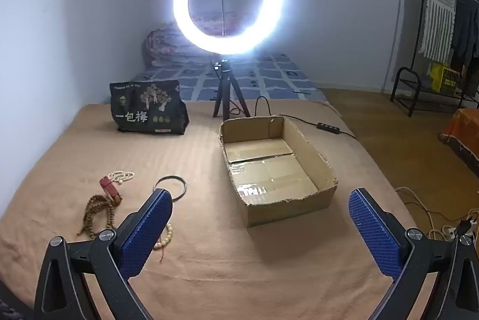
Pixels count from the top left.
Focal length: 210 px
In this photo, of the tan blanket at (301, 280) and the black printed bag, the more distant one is the black printed bag.
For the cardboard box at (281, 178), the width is 7.3 in.
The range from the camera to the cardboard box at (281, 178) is 16.7 in.
